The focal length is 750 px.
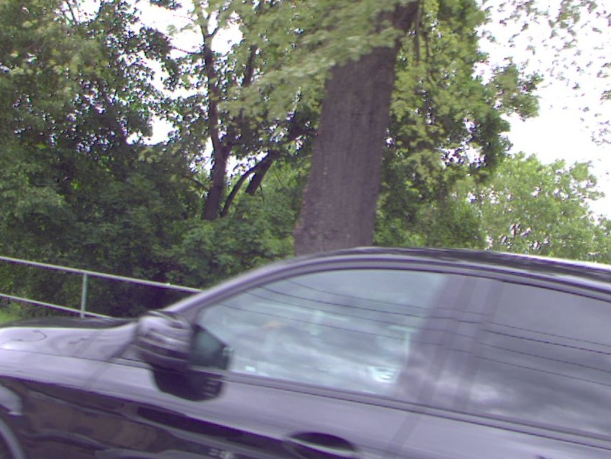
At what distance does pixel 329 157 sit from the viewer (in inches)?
297

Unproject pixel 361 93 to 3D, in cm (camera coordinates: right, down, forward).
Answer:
(55, -130, 757)

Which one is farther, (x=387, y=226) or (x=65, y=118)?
(x=387, y=226)

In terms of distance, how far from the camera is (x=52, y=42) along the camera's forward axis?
1054cm

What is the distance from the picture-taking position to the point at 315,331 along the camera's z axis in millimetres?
3868

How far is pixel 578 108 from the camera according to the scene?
33.3 feet

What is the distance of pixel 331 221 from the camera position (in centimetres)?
742

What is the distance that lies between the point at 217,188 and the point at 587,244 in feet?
102

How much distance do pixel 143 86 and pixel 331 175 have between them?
11.8 m

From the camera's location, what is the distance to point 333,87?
768cm

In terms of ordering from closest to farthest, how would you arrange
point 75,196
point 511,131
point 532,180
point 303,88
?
1. point 303,88
2. point 75,196
3. point 511,131
4. point 532,180

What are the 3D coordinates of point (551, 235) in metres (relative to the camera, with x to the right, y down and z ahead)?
(14.63, 0.38, 45.54)

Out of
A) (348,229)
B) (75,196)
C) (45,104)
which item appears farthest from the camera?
(75,196)

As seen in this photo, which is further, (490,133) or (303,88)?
(490,133)

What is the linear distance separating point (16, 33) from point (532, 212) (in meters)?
37.8

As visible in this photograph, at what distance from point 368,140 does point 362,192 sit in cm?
49

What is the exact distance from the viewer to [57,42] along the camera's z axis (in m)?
10.8

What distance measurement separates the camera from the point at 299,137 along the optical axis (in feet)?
63.1

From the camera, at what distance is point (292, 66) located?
20.5 feet

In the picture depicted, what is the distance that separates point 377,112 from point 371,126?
15 centimetres

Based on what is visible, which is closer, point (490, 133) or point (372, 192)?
point (372, 192)

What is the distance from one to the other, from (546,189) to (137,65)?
1239 inches

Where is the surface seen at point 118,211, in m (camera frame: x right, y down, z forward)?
(-3.72, -0.34, 14.89)
